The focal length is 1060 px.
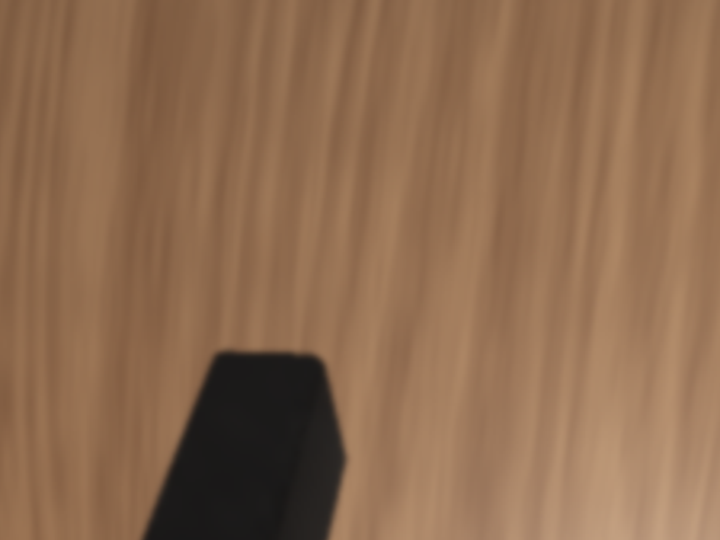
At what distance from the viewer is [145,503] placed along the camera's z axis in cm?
41.3

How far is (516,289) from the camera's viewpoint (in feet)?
1.199

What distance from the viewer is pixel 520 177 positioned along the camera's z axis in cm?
35.9

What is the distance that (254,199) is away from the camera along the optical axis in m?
0.382

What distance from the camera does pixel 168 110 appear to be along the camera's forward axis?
15.16 inches

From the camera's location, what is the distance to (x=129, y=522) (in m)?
0.417

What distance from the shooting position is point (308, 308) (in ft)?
1.260
